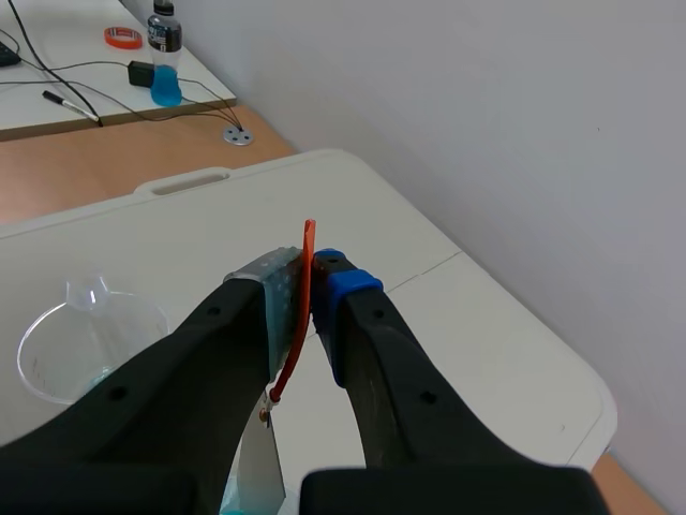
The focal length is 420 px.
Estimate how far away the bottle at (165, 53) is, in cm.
87.0
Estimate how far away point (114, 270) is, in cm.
42.4
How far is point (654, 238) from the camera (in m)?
0.534
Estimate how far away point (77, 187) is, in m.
0.755
